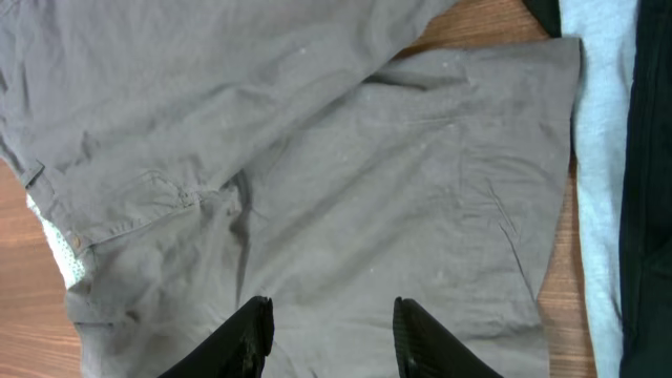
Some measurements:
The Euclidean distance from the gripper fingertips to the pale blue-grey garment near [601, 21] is 0.20 m.
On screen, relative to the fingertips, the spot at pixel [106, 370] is lower.
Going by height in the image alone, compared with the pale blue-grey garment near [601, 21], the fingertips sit lower.
